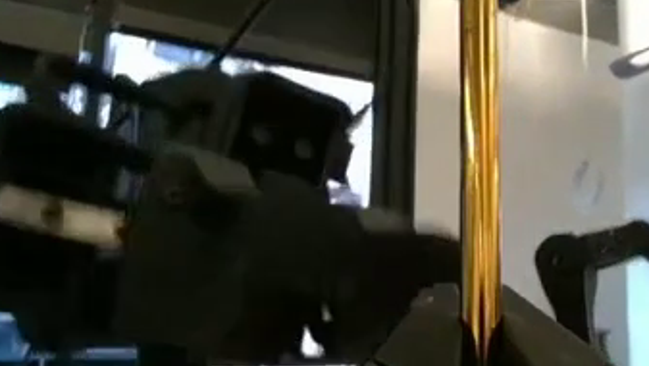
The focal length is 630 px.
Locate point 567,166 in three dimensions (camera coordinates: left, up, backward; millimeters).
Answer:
(-1289, 88, -3175)

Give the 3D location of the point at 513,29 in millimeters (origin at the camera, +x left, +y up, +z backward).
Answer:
(-1021, 826, -3281)

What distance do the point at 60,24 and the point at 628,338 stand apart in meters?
3.133

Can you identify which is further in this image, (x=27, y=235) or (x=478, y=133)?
(x=27, y=235)

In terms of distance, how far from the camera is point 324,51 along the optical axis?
3.277 m

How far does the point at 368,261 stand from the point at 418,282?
0.020m

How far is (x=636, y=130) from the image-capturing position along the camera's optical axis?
3102 mm

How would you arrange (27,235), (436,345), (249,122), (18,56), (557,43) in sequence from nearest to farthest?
(436,345) → (27,235) → (249,122) → (18,56) → (557,43)

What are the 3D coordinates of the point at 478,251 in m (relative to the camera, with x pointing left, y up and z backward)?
(-0.023, -0.010, -0.091)

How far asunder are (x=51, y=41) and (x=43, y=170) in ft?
9.890

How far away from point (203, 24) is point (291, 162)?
120.61 inches

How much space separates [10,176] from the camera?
0.197 metres

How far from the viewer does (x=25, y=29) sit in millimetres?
2922

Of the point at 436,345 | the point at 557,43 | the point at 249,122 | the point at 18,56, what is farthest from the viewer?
the point at 557,43

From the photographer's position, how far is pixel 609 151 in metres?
3.252

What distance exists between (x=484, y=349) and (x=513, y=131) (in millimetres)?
3225

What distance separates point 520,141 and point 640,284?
3.139 ft

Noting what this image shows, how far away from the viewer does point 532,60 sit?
327.0cm

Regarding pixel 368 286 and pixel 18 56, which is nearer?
pixel 368 286

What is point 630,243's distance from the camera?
57.8 centimetres

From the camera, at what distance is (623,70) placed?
321.7 cm

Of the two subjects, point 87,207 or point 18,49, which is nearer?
point 87,207

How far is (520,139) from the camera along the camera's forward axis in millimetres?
3154
